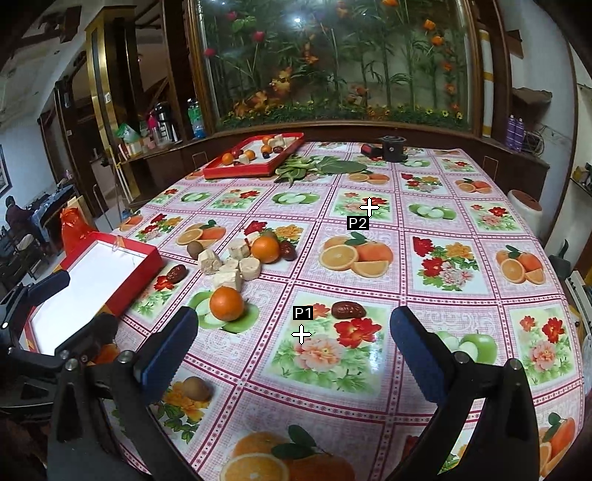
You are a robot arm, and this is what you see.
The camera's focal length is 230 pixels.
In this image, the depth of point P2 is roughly 35.5 centimeters.
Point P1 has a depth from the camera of 19.6 centimeters.
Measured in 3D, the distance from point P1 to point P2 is 24.4 centimeters.
